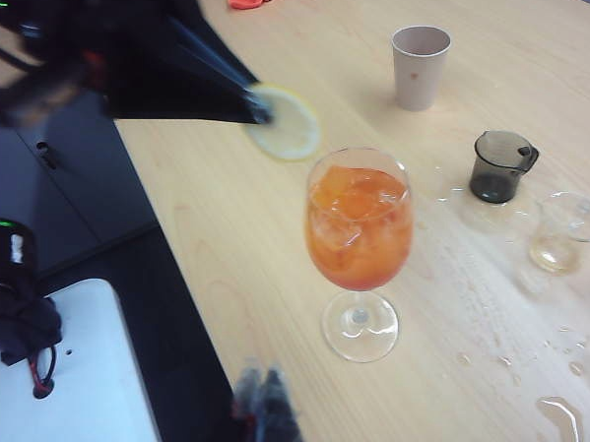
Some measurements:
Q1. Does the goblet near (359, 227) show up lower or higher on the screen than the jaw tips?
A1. higher

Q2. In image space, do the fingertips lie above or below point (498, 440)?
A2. above

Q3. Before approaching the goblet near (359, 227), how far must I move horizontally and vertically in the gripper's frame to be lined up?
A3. 3.9 centimetres to the right / 7.8 centimetres down

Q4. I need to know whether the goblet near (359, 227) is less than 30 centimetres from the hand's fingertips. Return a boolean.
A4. true

